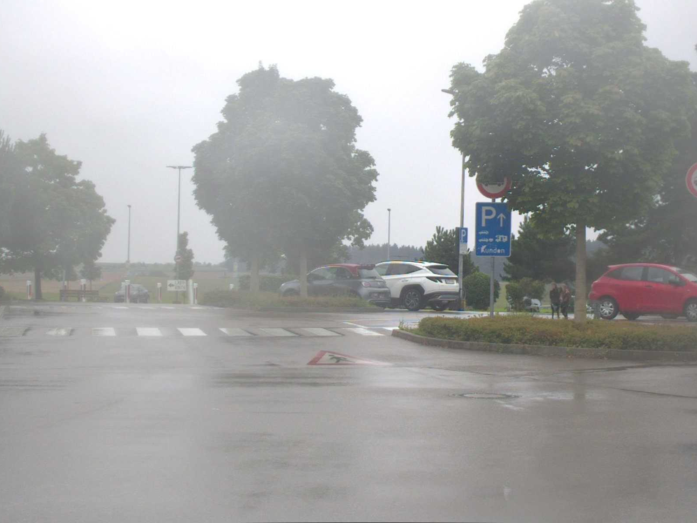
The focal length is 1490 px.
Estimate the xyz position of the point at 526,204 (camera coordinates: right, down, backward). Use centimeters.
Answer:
(292, -94, -2447)

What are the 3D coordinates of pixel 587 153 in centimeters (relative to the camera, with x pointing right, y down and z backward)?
(374, -168, -2334)

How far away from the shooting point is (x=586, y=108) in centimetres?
2268

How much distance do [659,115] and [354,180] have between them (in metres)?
19.1

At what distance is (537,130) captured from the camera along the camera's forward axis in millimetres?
22923

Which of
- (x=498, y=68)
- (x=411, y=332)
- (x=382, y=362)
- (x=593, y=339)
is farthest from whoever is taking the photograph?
(x=411, y=332)

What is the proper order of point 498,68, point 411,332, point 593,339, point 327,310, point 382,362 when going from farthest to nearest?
point 327,310 → point 411,332 → point 498,68 → point 593,339 → point 382,362

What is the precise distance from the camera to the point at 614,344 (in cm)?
2250

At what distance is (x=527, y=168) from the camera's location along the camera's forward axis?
24.2 meters

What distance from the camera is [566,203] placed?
23.4 meters

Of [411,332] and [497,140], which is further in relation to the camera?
[411,332]

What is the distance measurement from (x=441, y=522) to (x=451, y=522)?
2.5 inches

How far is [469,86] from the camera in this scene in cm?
2441

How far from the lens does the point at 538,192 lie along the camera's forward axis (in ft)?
78.8

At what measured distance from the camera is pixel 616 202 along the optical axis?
77.7ft

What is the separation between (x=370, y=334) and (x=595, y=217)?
5.23m

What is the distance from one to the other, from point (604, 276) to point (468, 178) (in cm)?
274

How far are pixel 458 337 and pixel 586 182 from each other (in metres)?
3.30

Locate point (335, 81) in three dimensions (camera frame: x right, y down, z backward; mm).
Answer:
(-398, -5356, -44772)

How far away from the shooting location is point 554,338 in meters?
22.9

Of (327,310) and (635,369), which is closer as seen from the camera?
(635,369)

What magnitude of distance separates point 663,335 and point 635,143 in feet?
9.92
